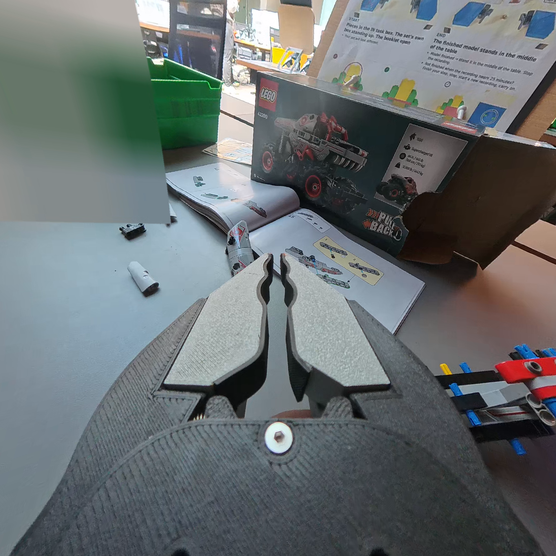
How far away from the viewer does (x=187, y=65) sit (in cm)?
141.8

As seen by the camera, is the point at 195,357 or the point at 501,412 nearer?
the point at 195,357

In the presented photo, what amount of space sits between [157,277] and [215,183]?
20.0 cm

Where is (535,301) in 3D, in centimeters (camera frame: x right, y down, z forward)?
(31.0, 2.9, 28.1)

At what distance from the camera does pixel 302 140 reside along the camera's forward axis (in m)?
0.301

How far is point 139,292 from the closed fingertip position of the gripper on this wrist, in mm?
139

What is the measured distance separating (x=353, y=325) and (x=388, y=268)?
0.750ft

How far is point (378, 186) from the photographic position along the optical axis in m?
0.271

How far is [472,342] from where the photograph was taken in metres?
0.225

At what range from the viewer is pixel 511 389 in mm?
141

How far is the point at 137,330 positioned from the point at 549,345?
0.391 m

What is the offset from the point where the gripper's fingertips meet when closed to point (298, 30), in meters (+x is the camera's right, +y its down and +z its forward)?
(0.143, -1.719, 1.479)

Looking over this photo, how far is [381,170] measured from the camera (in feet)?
0.857

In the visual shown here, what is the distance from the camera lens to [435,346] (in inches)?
8.51

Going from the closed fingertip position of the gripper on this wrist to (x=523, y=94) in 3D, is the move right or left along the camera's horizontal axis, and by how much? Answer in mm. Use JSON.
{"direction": "right", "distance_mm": 299}

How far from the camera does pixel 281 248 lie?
27.2 centimetres

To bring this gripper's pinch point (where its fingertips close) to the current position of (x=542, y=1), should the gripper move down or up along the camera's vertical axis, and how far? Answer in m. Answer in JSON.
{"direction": "up", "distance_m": 0.304}

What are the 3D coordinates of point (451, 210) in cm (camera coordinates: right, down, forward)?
(21.3, -8.2, 28.7)

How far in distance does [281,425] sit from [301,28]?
2.349m

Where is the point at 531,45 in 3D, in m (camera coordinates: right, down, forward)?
(0.300, -0.275, 0.276)

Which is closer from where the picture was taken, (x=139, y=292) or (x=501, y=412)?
(x=501, y=412)

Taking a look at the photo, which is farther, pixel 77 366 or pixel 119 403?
pixel 77 366

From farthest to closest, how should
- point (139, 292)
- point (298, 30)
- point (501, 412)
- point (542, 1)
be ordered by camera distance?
point (298, 30)
point (542, 1)
point (139, 292)
point (501, 412)

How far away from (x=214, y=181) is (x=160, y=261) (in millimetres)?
182

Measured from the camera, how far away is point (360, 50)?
0.354m

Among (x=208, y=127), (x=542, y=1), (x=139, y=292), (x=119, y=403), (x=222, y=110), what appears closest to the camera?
(x=119, y=403)
